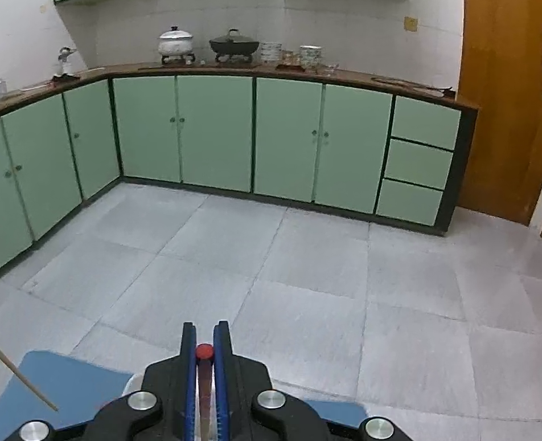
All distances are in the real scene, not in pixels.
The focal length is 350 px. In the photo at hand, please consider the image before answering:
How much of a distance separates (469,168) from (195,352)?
262.3cm

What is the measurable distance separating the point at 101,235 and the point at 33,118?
731mm

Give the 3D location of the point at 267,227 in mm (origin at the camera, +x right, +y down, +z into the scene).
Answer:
(-17, 38, 1890)

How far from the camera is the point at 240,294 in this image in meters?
1.423

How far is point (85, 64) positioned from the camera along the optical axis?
2.294 metres

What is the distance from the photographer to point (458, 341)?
4.101ft

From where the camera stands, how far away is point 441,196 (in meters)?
1.833

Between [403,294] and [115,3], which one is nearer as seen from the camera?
[403,294]

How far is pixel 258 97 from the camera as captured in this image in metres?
1.824

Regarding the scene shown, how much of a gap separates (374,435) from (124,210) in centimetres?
209.5

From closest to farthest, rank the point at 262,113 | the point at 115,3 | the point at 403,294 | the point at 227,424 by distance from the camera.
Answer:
the point at 227,424 < the point at 403,294 < the point at 262,113 < the point at 115,3

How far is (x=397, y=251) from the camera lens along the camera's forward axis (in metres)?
1.784

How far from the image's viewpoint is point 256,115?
1878mm

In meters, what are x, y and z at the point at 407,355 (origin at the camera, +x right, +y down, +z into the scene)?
(0.541, 0.492, 1.190)

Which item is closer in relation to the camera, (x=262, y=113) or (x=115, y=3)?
(x=262, y=113)

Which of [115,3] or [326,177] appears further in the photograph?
[115,3]

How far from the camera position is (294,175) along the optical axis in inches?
78.99

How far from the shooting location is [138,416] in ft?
0.217

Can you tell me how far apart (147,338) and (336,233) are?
1.152 m

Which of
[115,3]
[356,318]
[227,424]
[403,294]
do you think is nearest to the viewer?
[227,424]

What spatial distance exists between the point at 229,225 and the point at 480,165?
1.847 m

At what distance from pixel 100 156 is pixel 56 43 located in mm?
1010

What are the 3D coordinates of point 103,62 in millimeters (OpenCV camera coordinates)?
(-1319, -1344, 2435)
